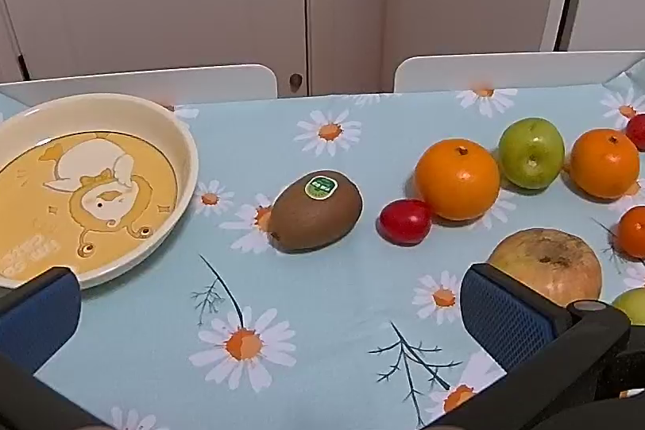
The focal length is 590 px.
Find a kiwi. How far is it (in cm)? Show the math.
Pixel: (314, 212)
Edge pixels: (269, 235), (357, 188)
Size in the image = √((357 − 269)² + (235 − 188)²) = 100 px
Real size ≈ 6.7 cm
Depth = focal length × real size / size in the image = 590 × 6.7 / 100 = 39.5 cm
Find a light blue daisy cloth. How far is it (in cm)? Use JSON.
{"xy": [345, 338], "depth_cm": 34.4}
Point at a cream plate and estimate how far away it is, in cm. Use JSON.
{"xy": [89, 180], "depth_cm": 45.3}
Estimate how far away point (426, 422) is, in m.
0.295
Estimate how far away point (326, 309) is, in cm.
36.0
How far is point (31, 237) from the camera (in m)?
0.407
